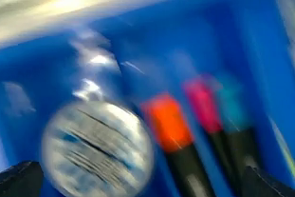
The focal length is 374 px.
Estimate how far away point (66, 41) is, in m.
0.204
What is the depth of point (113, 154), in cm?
22.0
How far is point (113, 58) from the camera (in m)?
0.284
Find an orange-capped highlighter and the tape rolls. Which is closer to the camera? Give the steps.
Orange-capped highlighter: pixel (178, 151), depth: about 28.1 cm
Tape rolls: pixel (98, 151), depth: about 21.9 cm
Comparison: 21.9 < 28.1
Answer: tape rolls
